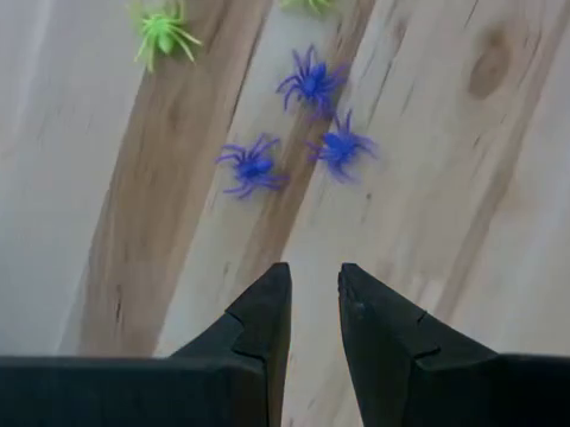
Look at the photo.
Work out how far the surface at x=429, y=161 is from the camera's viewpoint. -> ~19.3 cm
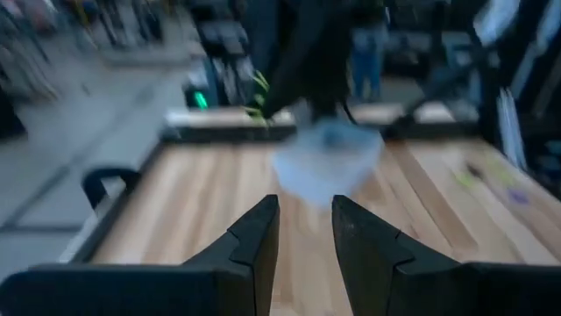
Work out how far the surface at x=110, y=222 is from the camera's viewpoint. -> ~44.3 cm
